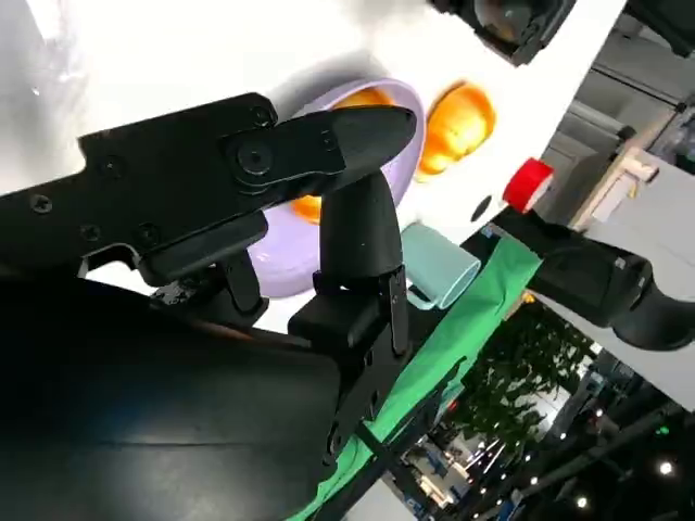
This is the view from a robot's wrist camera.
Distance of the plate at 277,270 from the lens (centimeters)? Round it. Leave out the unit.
36
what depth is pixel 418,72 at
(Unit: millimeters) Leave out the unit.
347
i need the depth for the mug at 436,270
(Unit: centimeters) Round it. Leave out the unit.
52
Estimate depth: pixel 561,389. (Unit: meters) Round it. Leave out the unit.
4.22
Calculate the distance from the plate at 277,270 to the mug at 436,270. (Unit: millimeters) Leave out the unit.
234
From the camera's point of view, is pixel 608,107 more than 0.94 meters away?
Yes
